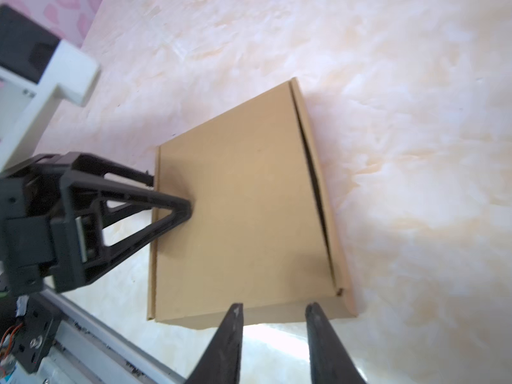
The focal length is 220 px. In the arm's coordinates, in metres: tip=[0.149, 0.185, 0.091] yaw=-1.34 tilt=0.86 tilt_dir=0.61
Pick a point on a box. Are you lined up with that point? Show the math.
Box: pixel (256, 252)
Going straight down, the gripper lands at: (298, 303)
Error right in the picture ≈ -0.028 m
Error up in the picture ≈ 0.028 m
Picture right, in the arm's axes = (cos(yaw), sin(yaw)) = (cos(-1.34), sin(-1.34)) = (0.229, -0.973)
Picture up, in the arm's axes = (-sin(yaw), cos(yaw)) = (0.973, 0.229)
Move = error right · picture right + error up · picture up = -0.028 · (0.229, -0.973) + 0.028 · (0.973, 0.229) = (0.021, 0.034) m
New position = tip + move = (0.149, 0.185) + (0.021, 0.034) = (0.170, 0.219) m
Length of the move = √(0.021² + 0.034²) = 0.040 m
Lined up (within 0.02 m)? 0.040 ≥ 0.02, so no
